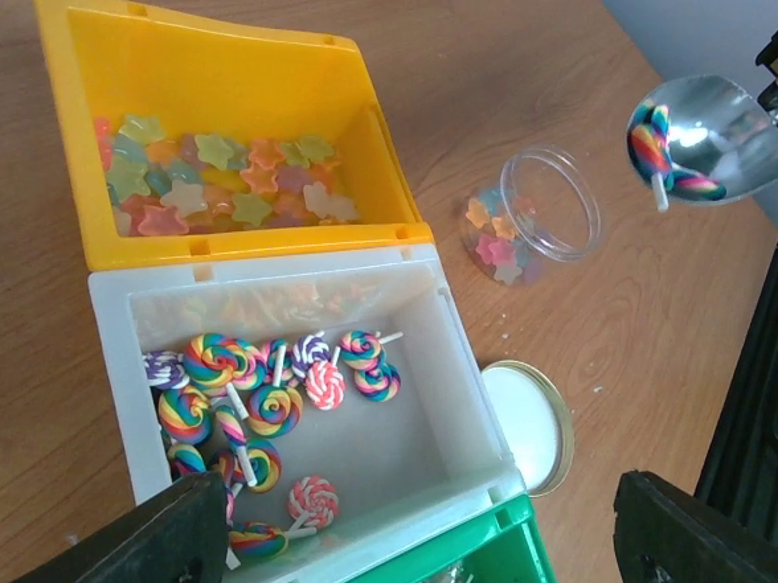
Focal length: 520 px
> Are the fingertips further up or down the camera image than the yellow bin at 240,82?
In the camera image, the fingertips appear further down.
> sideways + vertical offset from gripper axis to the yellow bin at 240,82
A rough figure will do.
In the tool frame, pointing the fingers straight at the yellow bin at 240,82 calls for a shift of 0.09 m left and 0.07 m up.
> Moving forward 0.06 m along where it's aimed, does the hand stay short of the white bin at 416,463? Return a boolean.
true
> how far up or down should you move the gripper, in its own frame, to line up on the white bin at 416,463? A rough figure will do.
For the arm to point straight at the white bin at 416,463, its up/down shift in the gripper's own frame is 0.12 m down.
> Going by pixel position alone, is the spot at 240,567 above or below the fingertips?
In the frame, the spot at 240,567 is below the fingertips.
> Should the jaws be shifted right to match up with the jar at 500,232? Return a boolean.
true
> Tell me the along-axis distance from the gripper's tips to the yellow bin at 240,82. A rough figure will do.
The yellow bin at 240,82 lies ahead of the gripper tips, along the gripper axis, by 0.22 m.
